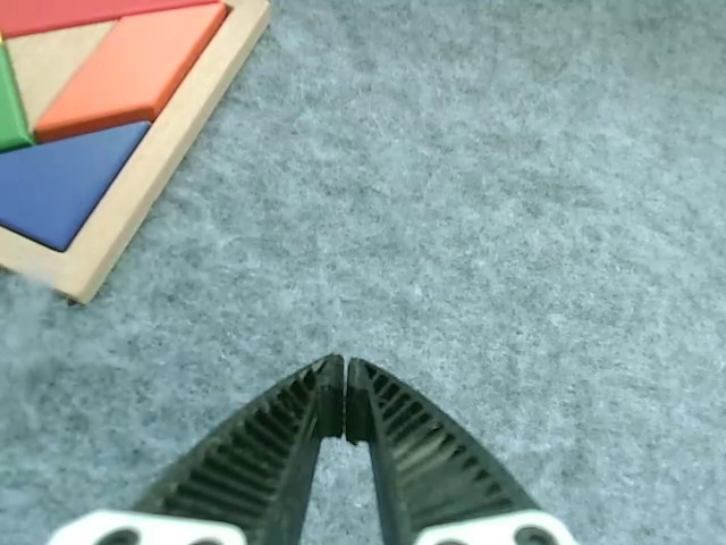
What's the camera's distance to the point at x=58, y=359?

14.0 cm

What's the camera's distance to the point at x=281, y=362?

15.1 cm

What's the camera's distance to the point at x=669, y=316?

18.0 cm

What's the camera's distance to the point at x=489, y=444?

15.5 cm

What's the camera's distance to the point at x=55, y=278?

14.0 cm

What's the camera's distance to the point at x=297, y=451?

9.3 cm

